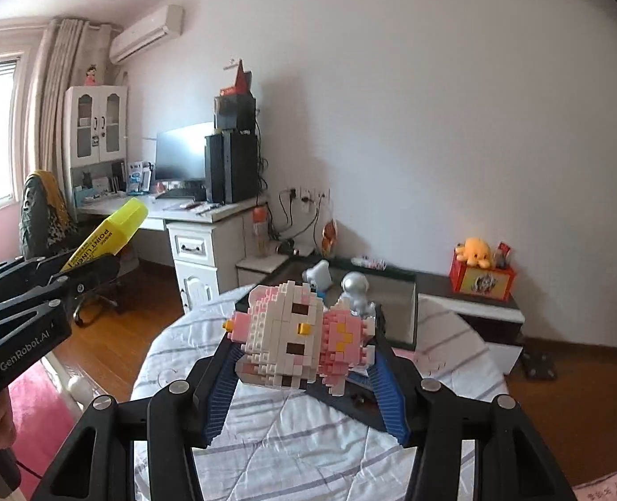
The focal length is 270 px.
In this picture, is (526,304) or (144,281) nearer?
(526,304)

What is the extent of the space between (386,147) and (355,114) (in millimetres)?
236

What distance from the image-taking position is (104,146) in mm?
1674

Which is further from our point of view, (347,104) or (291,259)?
(347,104)

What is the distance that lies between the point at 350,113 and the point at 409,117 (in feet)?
1.005

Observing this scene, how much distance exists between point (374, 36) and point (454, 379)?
1547 mm

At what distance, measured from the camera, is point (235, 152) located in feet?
4.077

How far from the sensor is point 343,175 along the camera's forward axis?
4.598 ft

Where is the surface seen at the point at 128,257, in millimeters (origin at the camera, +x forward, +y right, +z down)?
(2096, -1619, 42)

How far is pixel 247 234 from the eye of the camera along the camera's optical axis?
1.388 m

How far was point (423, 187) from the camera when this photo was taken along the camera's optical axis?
128.2 centimetres

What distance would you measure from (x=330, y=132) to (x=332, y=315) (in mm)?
1412

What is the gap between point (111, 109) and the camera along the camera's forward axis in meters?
1.622

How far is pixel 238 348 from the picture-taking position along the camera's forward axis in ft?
0.306

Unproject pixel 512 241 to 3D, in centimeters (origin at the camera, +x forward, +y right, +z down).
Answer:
(118.0, 110.1, -6.6)

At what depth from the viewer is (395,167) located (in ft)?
4.257

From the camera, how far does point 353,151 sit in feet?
4.412

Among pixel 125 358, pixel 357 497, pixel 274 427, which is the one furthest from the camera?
pixel 125 358

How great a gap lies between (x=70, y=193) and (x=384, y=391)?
2.375m

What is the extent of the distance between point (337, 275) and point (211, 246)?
76.4 cm

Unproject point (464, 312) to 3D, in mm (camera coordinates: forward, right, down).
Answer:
(1024, 673, 257)

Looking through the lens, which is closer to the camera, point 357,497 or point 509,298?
point 357,497

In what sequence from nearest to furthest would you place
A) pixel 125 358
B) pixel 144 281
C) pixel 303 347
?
pixel 303 347 → pixel 125 358 → pixel 144 281
